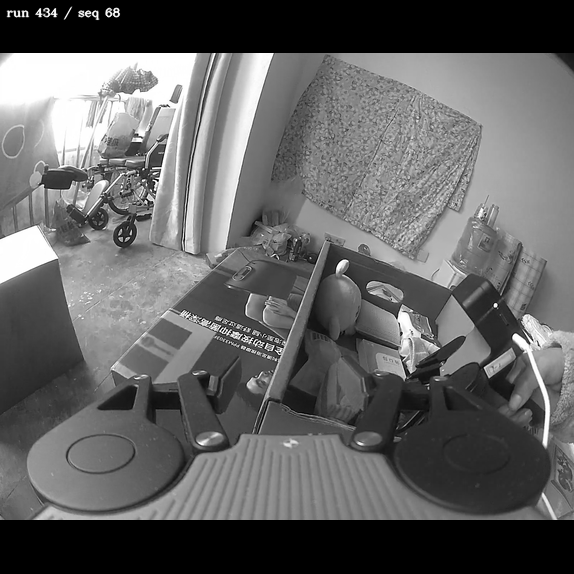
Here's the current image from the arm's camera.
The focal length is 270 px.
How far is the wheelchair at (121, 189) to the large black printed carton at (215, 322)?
1265 mm
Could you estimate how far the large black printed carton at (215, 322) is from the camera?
458 mm
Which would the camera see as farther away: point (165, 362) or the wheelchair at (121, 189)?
The wheelchair at (121, 189)
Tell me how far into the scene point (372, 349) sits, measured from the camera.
370 mm
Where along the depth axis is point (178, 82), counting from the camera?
1503 mm
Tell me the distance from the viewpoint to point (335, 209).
1784 mm
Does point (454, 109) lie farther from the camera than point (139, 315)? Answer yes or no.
Yes
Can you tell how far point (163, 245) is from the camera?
1472 mm
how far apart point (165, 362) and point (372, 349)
300 mm
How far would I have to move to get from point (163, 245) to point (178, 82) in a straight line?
1431 mm
